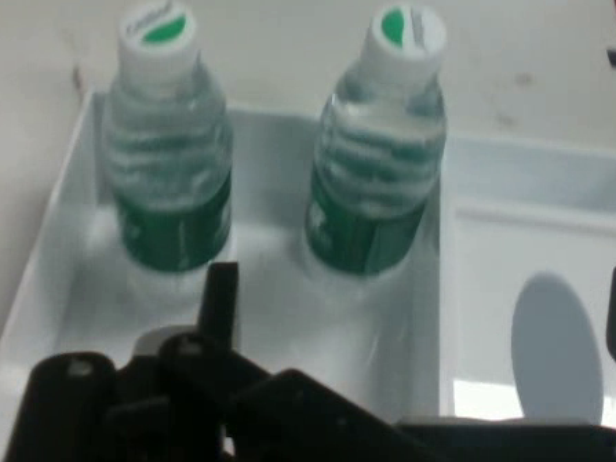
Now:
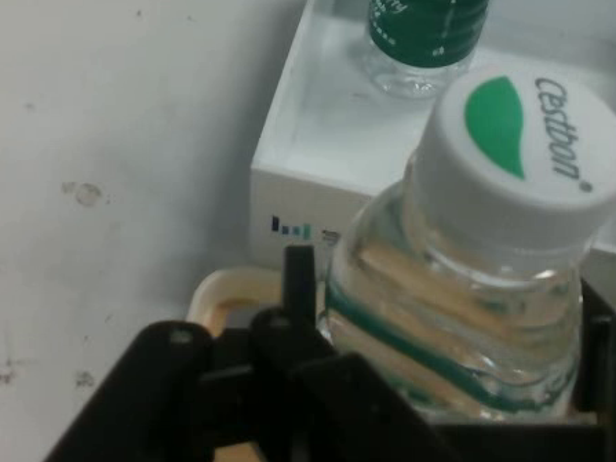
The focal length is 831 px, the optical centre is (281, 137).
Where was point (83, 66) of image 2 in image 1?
out of view
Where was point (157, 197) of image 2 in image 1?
out of view
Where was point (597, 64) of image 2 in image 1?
hidden
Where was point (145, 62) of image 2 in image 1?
out of view
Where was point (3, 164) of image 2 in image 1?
out of view
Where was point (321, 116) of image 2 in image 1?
[85, 324]
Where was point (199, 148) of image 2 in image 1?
out of view
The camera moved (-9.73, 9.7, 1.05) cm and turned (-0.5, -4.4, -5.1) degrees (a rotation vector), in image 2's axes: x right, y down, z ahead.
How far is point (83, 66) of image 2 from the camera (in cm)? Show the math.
Match in image 1: out of view, so can't triangulate
Depth by eye ≈ 45.6 cm
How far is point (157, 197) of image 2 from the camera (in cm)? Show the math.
Match in image 1: out of view, so can't triangulate
Depth by eye ≈ 40.8 cm
